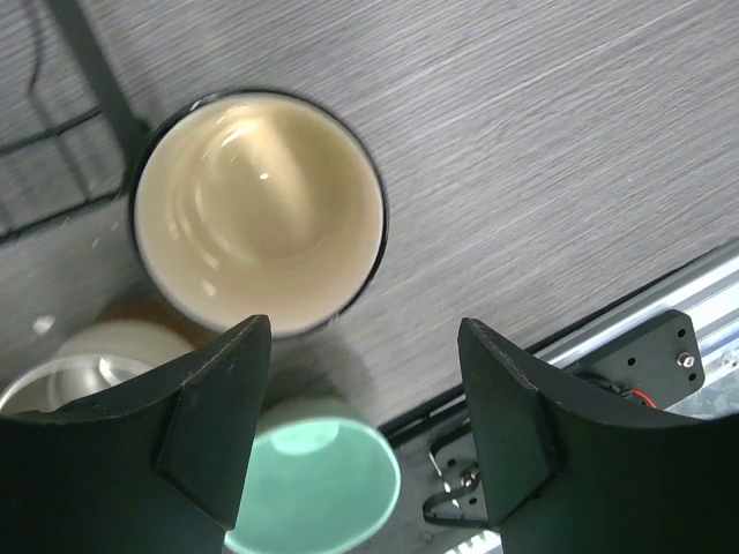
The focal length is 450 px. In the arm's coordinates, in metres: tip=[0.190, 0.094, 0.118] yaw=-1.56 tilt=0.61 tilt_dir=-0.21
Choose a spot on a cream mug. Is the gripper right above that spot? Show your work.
Cream mug: pixel (260, 208)
Where the gripper would land: (353, 302)
Error right in the picture ≈ -0.041 m
Error up in the picture ≈ 0.026 m
Picture right, in the arm's axes = (cos(yaw), sin(yaw)) = (cos(-1.56), sin(-1.56)) = (0.011, -1.000)
Picture up, in the arm's axes = (-sin(yaw), cos(yaw)) = (1.000, 0.011)
Move = error right × picture right + error up × picture up = -0.041 × (0.011, -1.000) + 0.026 × (1.000, 0.011) = (0.026, 0.041) m
Goal = tip + move = (0.190, 0.094) + (0.026, 0.041) = (0.216, 0.135) m
Length of the move = √(0.026² + 0.041²) = 0.049 m
Lined up (within 0.02 m)? 0.049 ≥ 0.02, so no
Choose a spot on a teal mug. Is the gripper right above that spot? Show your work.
Teal mug: pixel (313, 486)
Where the gripper would land: (353, 302)
Error right in the picture ≈ -0.017 m
Error up in the picture ≈ -0.135 m
Picture right, in the arm's axes = (cos(yaw), sin(yaw)) = (cos(-1.56), sin(-1.56)) = (0.011, -1.000)
Picture up, in the arm's axes = (-sin(yaw), cos(yaw)) = (1.000, 0.011)
Move = error right × picture right + error up × picture up = -0.017 × (0.011, -1.000) + (-0.135) × (1.000, 0.011) = (-0.135, 0.016) m
Goal = tip + move = (0.190, 0.094) + (-0.135, 0.016) = (0.055, 0.110) m
Length of the move = √((-0.135)² + 0.016²) = 0.136 m
Lined up (within 0.02 m)? 0.136 ≥ 0.02, so no
